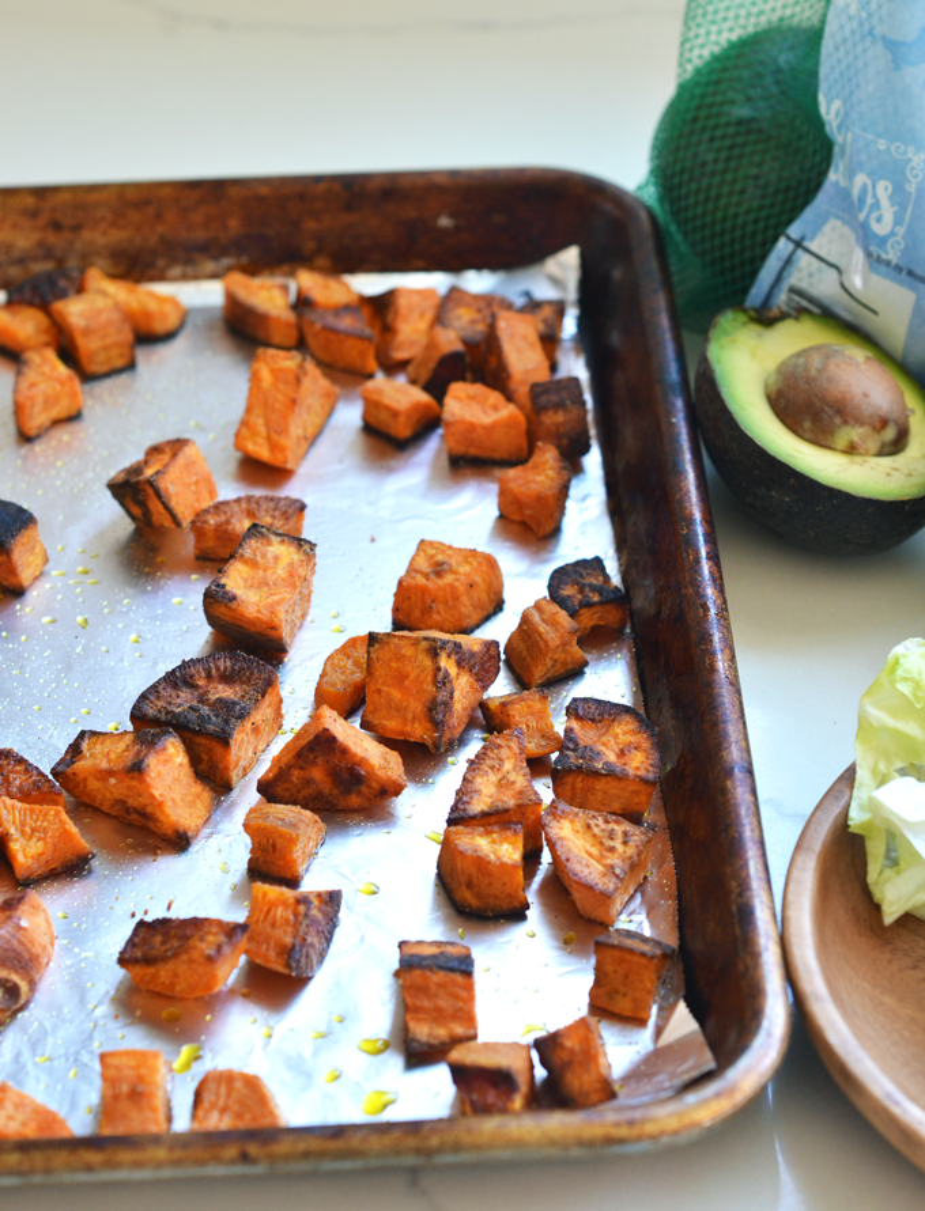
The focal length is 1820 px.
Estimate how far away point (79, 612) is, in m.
0.50
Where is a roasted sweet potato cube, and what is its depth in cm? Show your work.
Position in the image: (138, 780)
Endpoints: (67, 749), (211, 813)
Size in the image = sqrt((211 - 67)^2 + (813 - 749)^2) = 158 px
Physical size ≈ 3.8 cm
Distance from the camera = focal length * physical size / size in the image = 1820 * 3.8 / 158 = 43.8 cm
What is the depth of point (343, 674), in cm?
47.1
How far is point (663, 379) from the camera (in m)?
0.52
